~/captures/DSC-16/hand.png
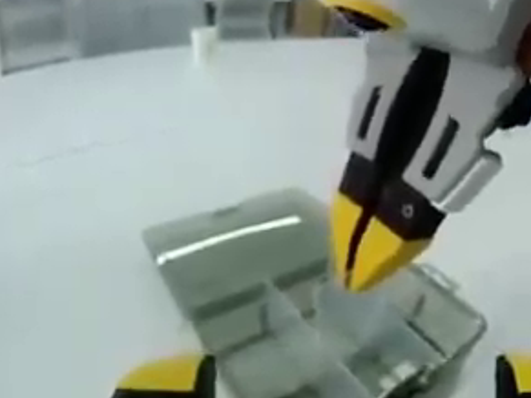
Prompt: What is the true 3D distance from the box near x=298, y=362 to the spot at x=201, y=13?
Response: 129.1 cm

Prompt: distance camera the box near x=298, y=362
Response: 24.9 cm

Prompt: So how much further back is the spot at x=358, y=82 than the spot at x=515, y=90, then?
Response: 73.2 cm

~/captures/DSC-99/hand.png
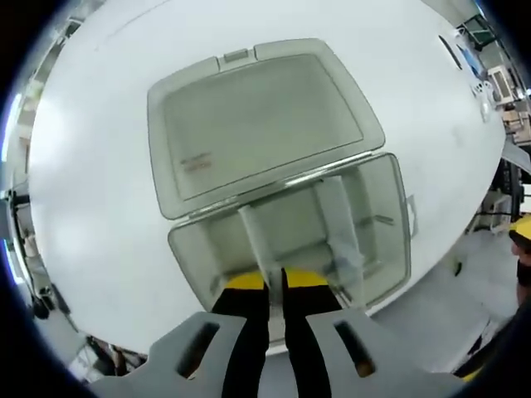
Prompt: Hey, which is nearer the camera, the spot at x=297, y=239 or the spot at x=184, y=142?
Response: The spot at x=184, y=142

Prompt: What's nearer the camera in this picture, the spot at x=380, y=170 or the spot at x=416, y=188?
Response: The spot at x=380, y=170

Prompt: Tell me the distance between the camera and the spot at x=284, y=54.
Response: 11.9 cm

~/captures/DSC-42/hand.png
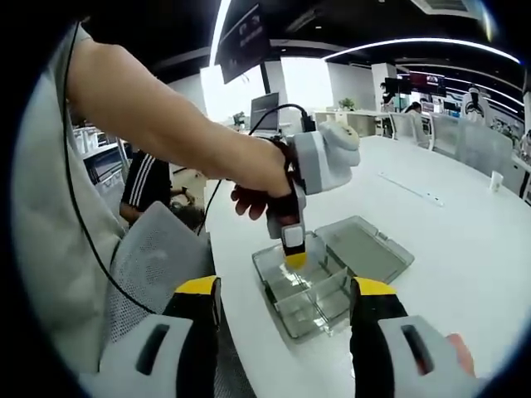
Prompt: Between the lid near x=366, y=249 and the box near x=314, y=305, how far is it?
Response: 13.7 cm

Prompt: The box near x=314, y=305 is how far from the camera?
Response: 22.6 cm

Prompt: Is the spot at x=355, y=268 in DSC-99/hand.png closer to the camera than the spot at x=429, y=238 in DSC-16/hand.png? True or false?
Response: True

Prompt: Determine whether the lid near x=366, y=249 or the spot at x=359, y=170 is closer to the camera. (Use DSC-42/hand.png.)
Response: The lid near x=366, y=249

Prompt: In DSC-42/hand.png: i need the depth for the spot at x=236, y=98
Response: 355.1 cm

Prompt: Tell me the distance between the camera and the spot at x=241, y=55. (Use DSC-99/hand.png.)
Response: 11.2 cm

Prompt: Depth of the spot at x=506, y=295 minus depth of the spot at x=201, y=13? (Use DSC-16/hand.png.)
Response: -95.6 cm

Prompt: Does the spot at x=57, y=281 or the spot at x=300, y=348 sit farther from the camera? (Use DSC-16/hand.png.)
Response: The spot at x=57, y=281

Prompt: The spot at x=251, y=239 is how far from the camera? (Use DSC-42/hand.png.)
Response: 38.7 cm

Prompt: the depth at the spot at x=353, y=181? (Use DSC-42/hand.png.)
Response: 54.2 cm

